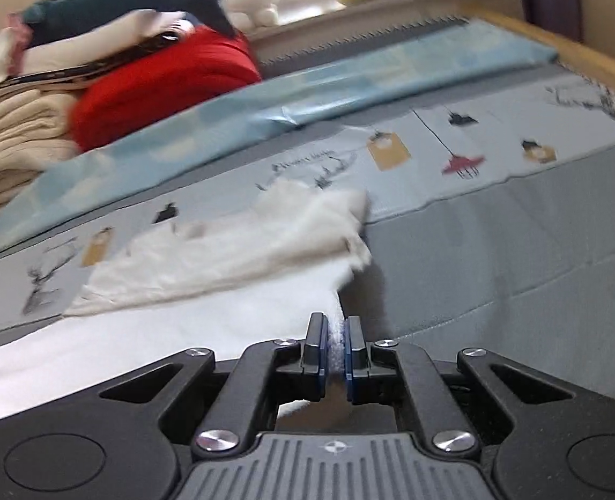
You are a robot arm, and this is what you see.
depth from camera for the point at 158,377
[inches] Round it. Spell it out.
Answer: three inches
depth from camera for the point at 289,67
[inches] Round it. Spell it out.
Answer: fifty-two inches
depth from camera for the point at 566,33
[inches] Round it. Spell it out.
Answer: forty-one inches
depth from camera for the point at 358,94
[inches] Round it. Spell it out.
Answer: thirty-five inches
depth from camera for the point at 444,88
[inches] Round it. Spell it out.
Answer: thirty-three inches
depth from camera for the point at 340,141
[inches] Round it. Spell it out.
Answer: thirty inches
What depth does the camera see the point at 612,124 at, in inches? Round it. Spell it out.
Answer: twenty-one inches
